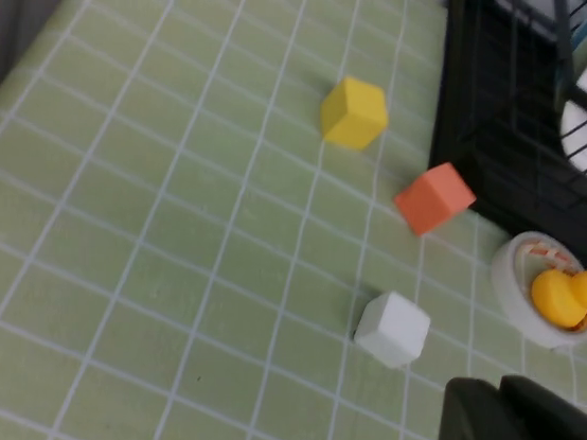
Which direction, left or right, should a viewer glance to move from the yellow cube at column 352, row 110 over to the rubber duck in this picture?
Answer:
right
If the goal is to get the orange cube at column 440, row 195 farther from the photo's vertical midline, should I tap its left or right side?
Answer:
left
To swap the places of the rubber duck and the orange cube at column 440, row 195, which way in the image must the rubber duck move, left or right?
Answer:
left
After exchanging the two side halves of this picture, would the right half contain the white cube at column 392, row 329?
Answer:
no
